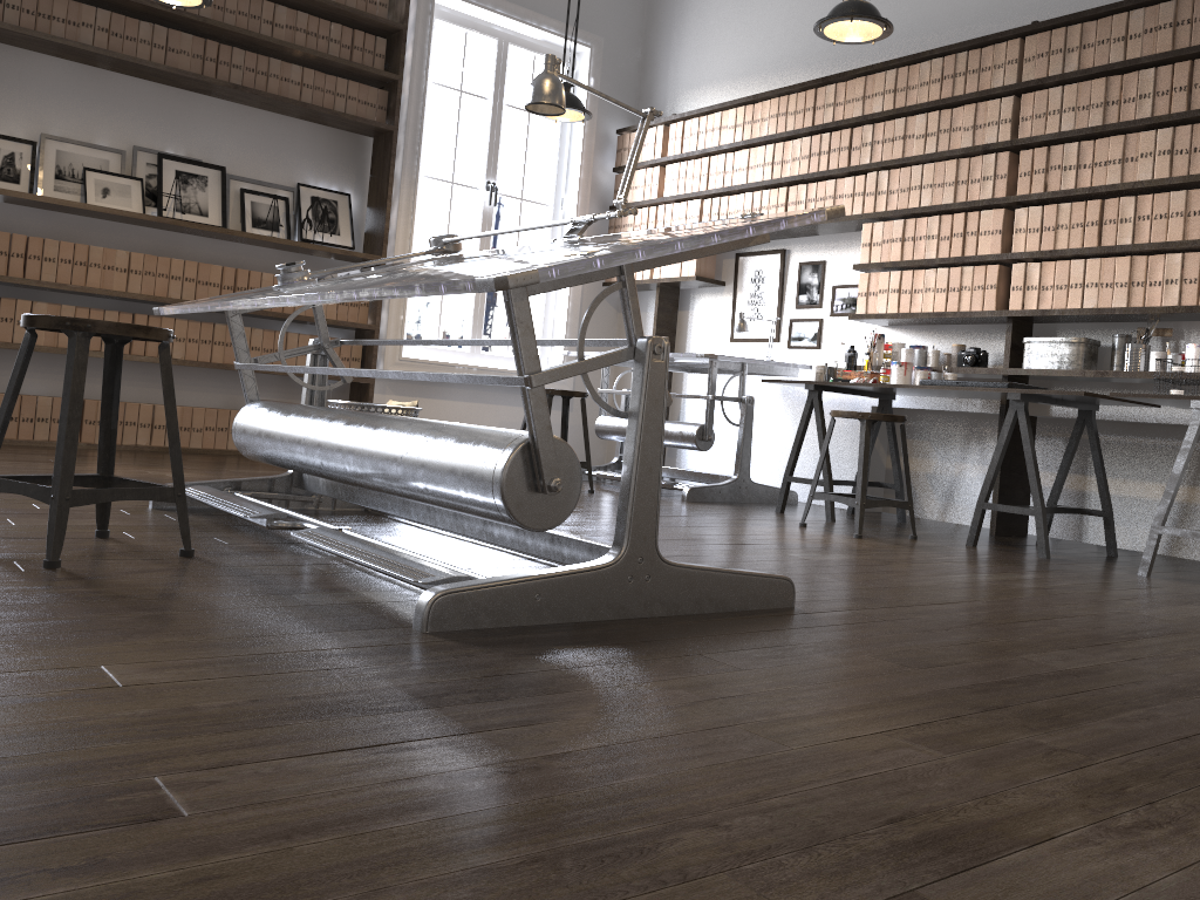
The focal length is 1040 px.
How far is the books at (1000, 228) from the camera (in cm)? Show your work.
Edge pixels: (1001, 208), (1000, 253)
Actual size ≈ 22.0 cm
Size in the image = √((1001 - 1000)² + (253 - 208)²) = 45 px
Depth = focal length · actual size / size in the image = 1040 · 22.0 / 45 = 508.4 cm
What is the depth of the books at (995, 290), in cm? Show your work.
Edge pixels: (998, 264), (995, 310)
Actual size ≈ 22.3 cm
Size in the image = √((998 - 995)² + (310 - 264)²) = 46 px
Depth = focal length · actual size / size in the image = 1040 · 22.3 / 46 = 504.2 cm
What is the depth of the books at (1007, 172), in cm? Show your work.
Edge pixels: (1008, 151), (1004, 196)
Actual size ≈ 22.0 cm
Size in the image = √((1008 - 1004)² + (196 - 151)²) = 45 px
Depth = focal length · actual size / size in the image = 1040 · 22.0 / 45 = 508.4 cm
